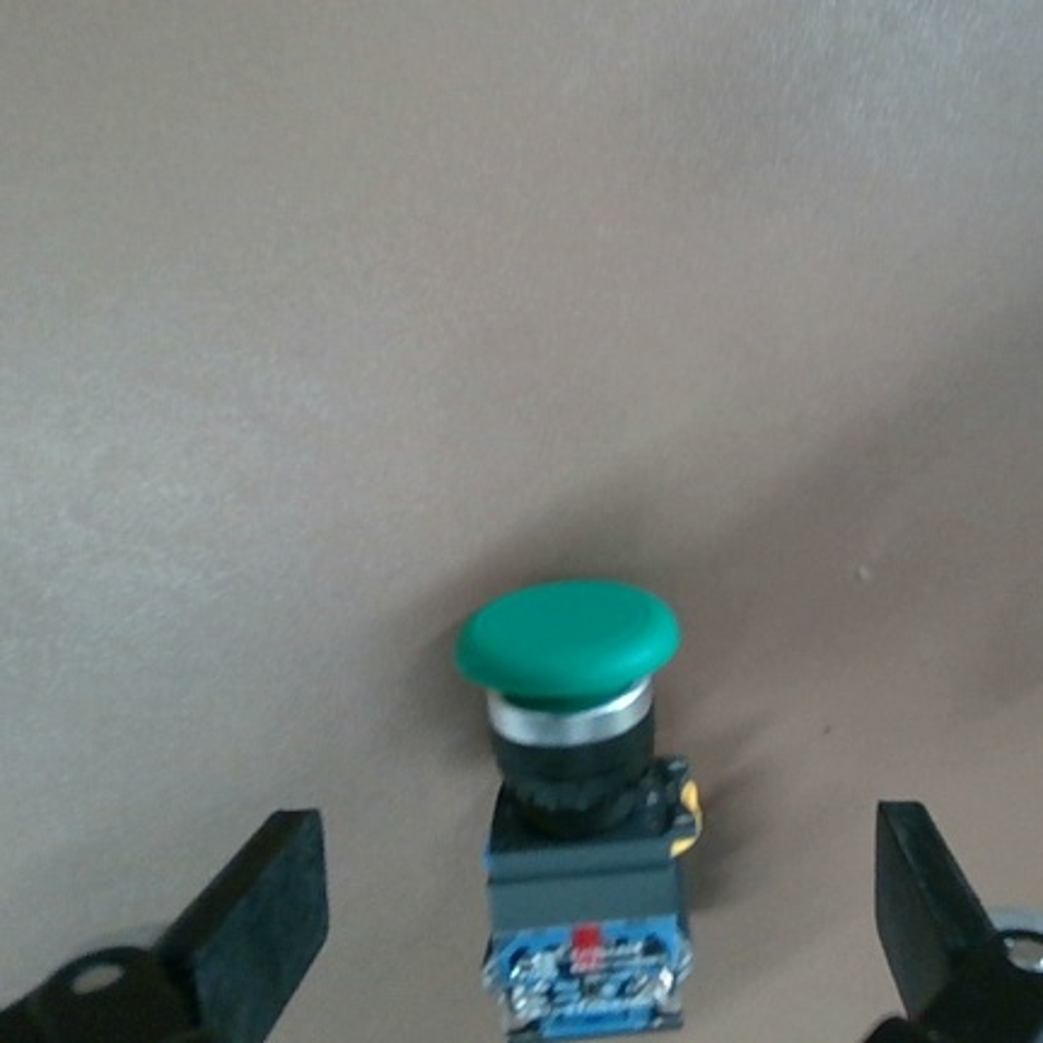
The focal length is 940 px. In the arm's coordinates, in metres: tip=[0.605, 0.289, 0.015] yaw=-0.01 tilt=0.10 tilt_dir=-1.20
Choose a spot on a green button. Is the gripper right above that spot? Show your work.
Green button: at (570, 706)
Spot straight below the gripper: (606, 826)
Gap right in the picture ≈ -0.005 m
Gap up in the picture ≈ 0.024 m
Picture right, in the arm's axes = (cos(yaw), sin(yaw)) = (cos(-0.01), sin(-0.01)) = (1.000, -0.010)
Picture up, in the arm's axes = (-sin(yaw), cos(yaw)) = (0.010, 1.000)
Move = gap right × picture right + gap up × picture up = -0.005 × (1.000, -0.010) + 0.024 × (0.010, 1.000) = (-0.005, 0.024) m
Target = tip + move = (0.605, 0.289) + (-0.005, 0.024) = (0.600, 0.313) m
Length of the move = √((-0.005)² + 0.024²) = 0.025 m
Lined up (within 0.02 m)? 0.025 ≥ 0.02, so no
